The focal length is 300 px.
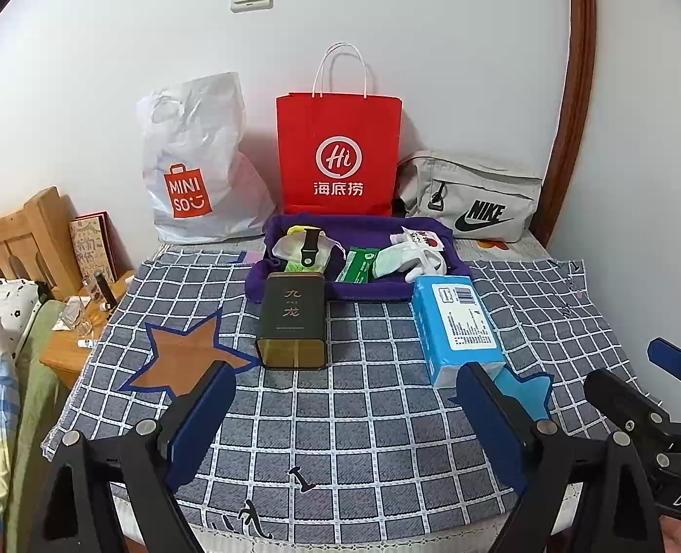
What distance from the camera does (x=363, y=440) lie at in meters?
0.287

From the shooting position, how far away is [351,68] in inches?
20.49

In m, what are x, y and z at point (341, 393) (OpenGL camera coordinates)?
(0.001, -0.138, -0.335)

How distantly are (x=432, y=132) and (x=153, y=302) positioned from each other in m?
0.672

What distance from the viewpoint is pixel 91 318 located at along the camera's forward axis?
0.599 metres

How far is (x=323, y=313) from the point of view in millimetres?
357

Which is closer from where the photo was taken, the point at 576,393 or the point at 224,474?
the point at 224,474

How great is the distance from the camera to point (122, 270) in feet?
2.533

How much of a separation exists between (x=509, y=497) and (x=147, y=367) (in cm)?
47.0

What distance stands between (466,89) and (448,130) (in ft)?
0.371

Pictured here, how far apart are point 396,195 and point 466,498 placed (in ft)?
1.895

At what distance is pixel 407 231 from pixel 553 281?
1.136 ft

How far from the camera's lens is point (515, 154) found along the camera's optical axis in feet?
2.114

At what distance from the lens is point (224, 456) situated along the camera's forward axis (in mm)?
259

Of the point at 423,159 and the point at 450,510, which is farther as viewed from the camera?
the point at 423,159

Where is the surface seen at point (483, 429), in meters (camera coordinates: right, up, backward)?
(0.047, -0.051, -0.082)

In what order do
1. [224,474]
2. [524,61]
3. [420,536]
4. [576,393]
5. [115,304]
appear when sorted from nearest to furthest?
1. [420,536]
2. [224,474]
3. [576,393]
4. [524,61]
5. [115,304]

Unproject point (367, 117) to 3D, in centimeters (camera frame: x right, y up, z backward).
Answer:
(4.8, 28.7, -48.4)

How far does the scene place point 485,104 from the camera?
1.863 feet

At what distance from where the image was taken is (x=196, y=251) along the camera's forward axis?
534 mm

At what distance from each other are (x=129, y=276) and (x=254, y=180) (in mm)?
548

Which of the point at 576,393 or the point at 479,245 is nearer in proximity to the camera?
the point at 576,393

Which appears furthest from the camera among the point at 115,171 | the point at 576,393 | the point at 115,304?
the point at 115,304
